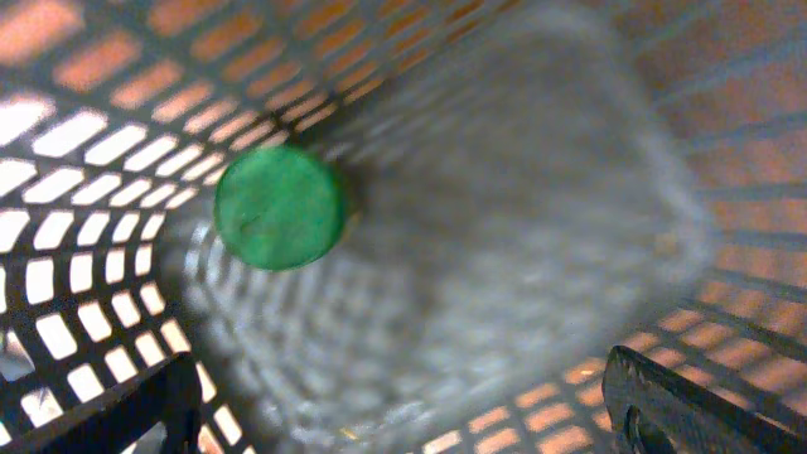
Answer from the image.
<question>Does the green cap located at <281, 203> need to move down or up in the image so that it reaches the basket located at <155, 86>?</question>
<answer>Up.</answer>
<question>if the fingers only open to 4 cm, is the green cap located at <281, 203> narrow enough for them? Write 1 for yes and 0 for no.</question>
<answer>0</answer>
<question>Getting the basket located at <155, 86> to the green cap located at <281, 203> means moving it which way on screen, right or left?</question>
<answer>Right.</answer>
